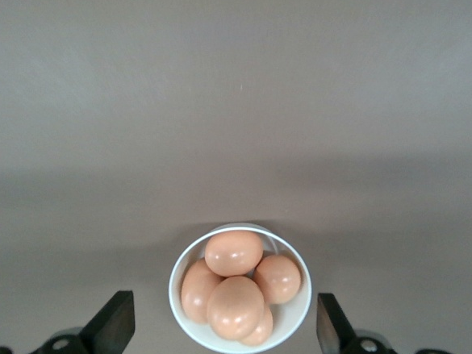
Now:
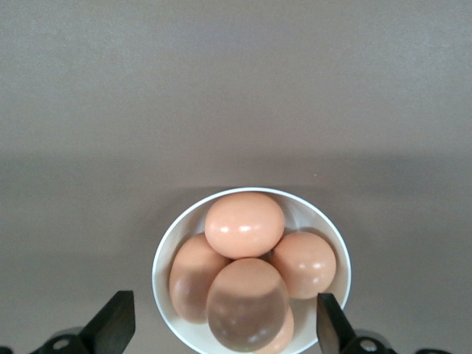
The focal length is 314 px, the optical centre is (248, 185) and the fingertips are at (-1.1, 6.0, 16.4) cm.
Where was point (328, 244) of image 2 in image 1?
[295, 264]
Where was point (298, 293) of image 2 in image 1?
[273, 300]
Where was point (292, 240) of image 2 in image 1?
[268, 262]
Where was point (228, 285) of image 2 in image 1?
[222, 296]
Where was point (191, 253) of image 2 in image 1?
[196, 273]
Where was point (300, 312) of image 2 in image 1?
[277, 313]
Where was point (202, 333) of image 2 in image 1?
[206, 331]
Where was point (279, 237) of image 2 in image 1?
[259, 259]
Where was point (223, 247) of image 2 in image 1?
[218, 268]
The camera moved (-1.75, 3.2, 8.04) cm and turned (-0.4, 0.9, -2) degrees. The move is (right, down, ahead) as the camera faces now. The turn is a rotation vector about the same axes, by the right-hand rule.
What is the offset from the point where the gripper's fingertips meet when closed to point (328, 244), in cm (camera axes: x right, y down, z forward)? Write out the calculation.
In image 1: (295, 264)
Lens distortion: small
Corrected for the turn = (295, 264) rotated by (0.4, -0.9, 2) degrees = (287, 263)
Disparity in x = 287 - 328 = -41 px
Pixels from centre = 287 - 248 = 39 px
Depth = (focal length · move right - pixels from centre · move ahead) / disparity = (314 · (-1.75) - 39 · 8.04) / (-41) = (-549.5 - 313.56) / (-41) = -863.06 / (-41) = 21.1 cm
Right of the camera = (x - centre x) · depth / focal length = (328 - 248) · 21.1 / 314 = 5.4 cm
Down from the camera = (y - centre y) · depth / focal length = (244 - 185) · 21.1 / 314 = 4.0 cm
Offset = (right, down, depth) - fingertips = (5.4, 4.0, 21.1) - (-1.1, 6.0, 16.4) = (6.5, -2.0, 4.7) cm
Between the fingers? no
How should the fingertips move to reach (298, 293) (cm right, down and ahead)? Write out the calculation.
In image 1: (273, 300)
Lens distortion: small
Corrected for the turn = (273, 300) rotated by (0.4, -0.9, 2) degrees = (264, 298)
Disparity in x = 264 - 298 = -34 px
Pixels from centre = 264 - 248 = 16 px
Depth = (focal length · move right - pixels from centre · move ahead) / disparity = (314 · (-1.75) - 16 · 8.04) / (-34) = (-549.5 - 128.64) / (-34) = -678.14 / (-34) = 19.9 cm
Right of the camera = (x - centre x) · depth / focal length = (298 - 248) · 19.9 / 314 = 3.2 cm
Down from the camera = (y - centre y) · depth / focal length = (293 - 185) · 19.9 / 314 = 6.8 cm
Offset = (right, down, depth) - fingertips = (3.2, 6.8, 19.9) - (-1.1, 6.0, 16.4) = (4.3, 0.8, 3.5) cm
Between the fingers? no
